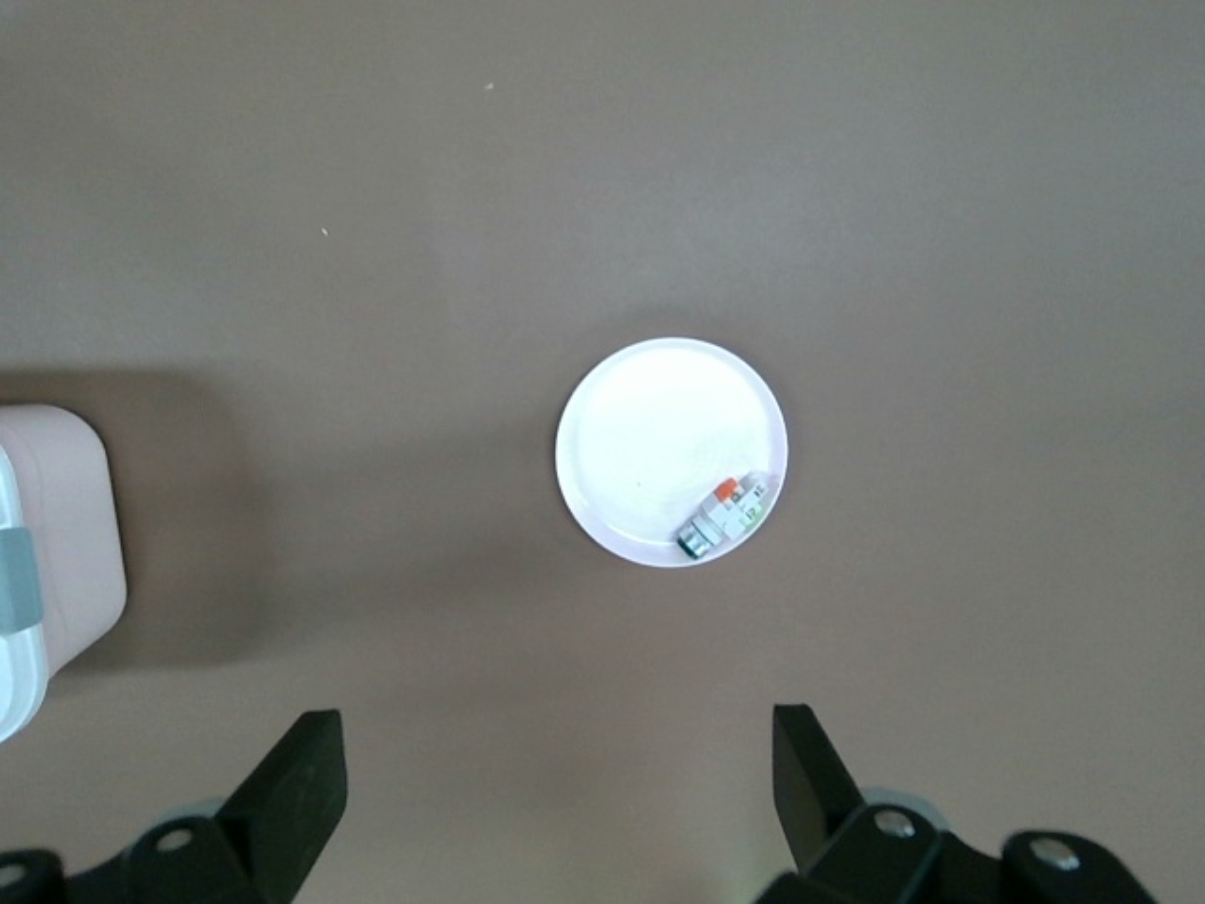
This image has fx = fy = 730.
Q: Tell me the width of the plate in the real world. (in m)
A: Around 0.184 meters across.
